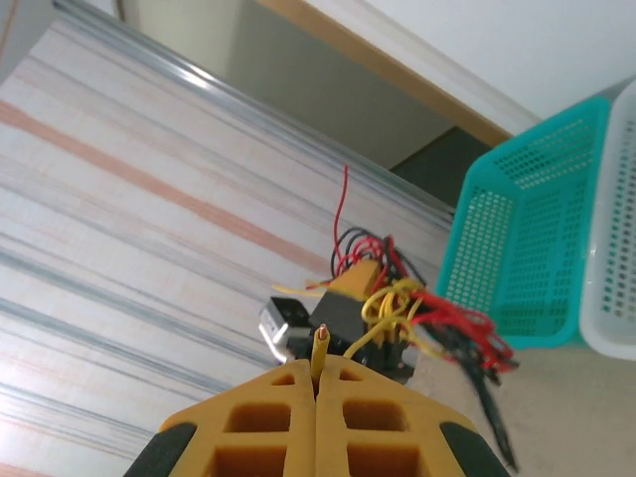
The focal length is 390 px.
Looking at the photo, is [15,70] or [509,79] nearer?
[509,79]

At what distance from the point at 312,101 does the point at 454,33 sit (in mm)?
2781

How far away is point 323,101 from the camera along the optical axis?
321.5 centimetres

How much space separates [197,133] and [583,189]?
0.705 m

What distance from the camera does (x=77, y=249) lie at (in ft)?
2.271

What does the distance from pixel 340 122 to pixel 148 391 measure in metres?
3.023

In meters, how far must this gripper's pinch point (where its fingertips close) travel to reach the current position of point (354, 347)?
0.194

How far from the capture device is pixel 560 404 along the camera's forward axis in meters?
0.490

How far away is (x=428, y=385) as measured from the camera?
73.5 centimetres

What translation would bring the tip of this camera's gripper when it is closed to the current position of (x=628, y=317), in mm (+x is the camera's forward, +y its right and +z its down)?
(305, 321, 50)

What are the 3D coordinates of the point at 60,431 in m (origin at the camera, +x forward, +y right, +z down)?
(0.636, -0.419, 0.320)

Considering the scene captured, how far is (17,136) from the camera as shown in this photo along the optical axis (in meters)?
0.692

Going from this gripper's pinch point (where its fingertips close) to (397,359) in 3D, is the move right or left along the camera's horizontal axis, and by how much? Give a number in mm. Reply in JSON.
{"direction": "right", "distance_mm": 63}

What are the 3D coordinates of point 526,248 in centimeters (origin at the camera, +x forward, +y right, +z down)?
(65.5, 35.4, 2.2)

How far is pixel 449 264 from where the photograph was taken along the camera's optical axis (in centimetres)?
66.9

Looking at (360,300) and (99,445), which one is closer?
(360,300)

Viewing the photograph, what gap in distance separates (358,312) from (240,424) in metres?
0.220

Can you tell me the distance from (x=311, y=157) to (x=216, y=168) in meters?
0.214

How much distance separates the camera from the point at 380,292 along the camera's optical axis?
28.6cm

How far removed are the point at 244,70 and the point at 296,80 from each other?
1.484ft

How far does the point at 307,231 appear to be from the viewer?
33.45 inches

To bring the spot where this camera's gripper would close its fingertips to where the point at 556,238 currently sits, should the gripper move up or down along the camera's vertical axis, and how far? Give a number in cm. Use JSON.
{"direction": "up", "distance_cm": 3.1}

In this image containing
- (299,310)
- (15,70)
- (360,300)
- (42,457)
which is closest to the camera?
(360,300)

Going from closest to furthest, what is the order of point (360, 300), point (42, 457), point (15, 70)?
point (360, 300), point (42, 457), point (15, 70)

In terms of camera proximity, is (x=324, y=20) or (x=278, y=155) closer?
(x=324, y=20)

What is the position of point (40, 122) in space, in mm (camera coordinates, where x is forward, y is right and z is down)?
(709, -503, -207)

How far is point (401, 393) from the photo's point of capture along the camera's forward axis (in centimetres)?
7.4
